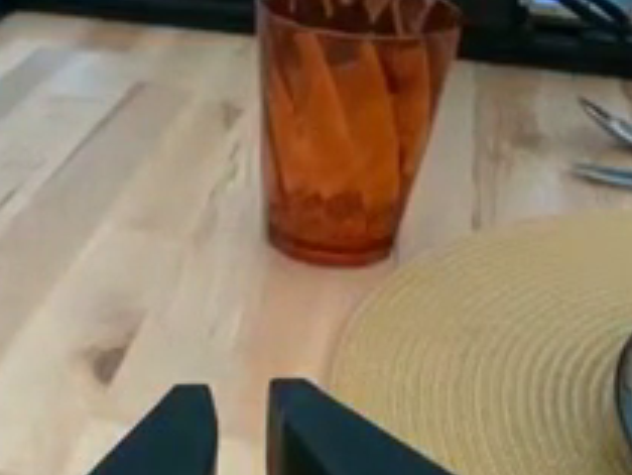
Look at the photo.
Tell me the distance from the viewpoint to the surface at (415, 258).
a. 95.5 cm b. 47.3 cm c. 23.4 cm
b

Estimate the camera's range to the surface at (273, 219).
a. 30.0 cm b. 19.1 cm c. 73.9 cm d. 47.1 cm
d

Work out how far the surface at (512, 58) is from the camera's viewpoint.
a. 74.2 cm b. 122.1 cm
a

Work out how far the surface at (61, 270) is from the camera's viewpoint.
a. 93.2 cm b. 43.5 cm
b

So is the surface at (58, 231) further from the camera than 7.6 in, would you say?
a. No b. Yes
b

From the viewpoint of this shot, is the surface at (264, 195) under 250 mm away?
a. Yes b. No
b

